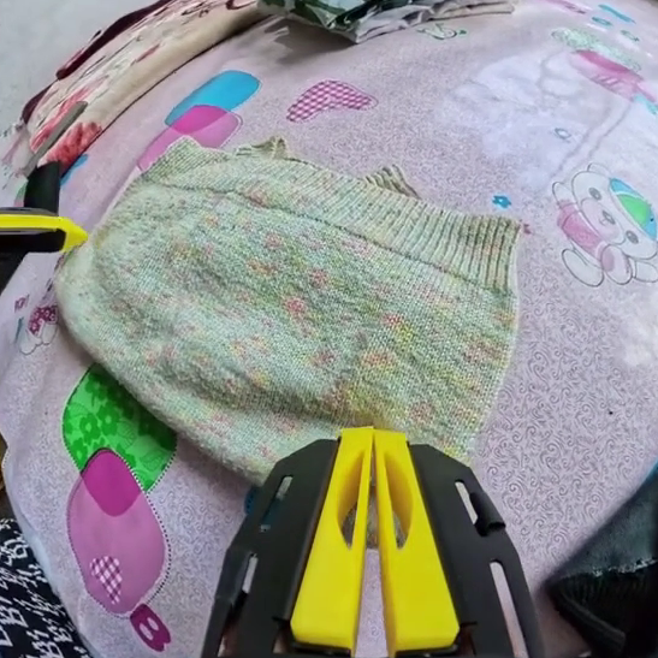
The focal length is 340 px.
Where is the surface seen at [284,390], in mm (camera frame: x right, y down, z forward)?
(-33, 44, 248)

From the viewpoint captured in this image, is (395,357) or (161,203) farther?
(161,203)

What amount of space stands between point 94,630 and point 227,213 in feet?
1.622

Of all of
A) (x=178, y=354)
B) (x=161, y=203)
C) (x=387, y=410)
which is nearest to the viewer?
(x=387, y=410)

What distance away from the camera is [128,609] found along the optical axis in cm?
24.5

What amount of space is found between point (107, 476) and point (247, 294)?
251 mm

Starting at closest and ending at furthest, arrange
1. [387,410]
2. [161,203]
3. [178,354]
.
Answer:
[387,410], [178,354], [161,203]

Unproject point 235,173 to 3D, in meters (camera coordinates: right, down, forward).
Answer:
(-0.101, -0.170, 0.353)

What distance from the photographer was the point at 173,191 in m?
0.367

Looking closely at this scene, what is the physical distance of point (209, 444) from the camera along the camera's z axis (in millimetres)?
263

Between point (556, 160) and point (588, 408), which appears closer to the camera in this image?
point (588, 408)

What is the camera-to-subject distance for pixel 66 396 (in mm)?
349

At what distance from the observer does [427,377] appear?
22.6cm

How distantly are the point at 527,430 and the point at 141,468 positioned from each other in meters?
0.368

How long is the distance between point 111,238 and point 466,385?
42.2cm

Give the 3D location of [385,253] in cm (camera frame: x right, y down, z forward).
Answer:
(4.3, -6.1, 26.8)

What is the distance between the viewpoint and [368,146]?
0.370 metres

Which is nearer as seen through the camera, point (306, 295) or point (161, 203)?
point (306, 295)

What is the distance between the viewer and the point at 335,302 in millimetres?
265

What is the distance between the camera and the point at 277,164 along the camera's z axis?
0.344m

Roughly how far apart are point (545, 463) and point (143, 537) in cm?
38.7

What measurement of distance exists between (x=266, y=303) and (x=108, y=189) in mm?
441

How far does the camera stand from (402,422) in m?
0.220
